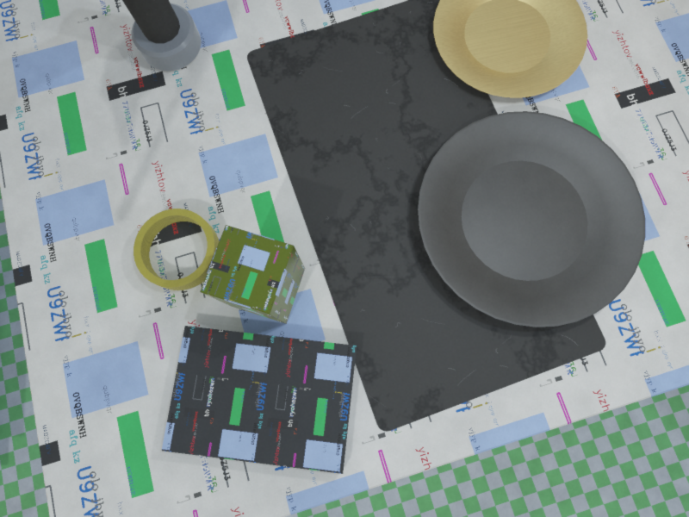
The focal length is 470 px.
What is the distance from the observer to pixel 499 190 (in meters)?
0.56

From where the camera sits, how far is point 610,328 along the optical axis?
525 mm

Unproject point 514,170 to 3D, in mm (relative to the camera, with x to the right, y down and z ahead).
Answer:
(206, -107, 563)

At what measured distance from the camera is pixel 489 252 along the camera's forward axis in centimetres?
54.1

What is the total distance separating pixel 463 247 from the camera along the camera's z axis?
540mm

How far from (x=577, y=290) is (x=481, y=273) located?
0.348ft

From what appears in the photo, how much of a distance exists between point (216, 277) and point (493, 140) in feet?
1.19

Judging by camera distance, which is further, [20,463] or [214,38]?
[20,463]

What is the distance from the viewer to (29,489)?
124.7 centimetres

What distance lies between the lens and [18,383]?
1308mm

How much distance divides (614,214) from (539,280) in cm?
11.7

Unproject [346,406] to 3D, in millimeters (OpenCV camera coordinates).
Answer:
(2, 156, 492)

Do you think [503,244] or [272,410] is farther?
[503,244]

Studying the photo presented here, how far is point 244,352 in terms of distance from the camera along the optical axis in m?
0.51

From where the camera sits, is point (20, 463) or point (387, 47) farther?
point (20, 463)

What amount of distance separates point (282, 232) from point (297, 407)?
0.20 m

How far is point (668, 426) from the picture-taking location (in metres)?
1.26
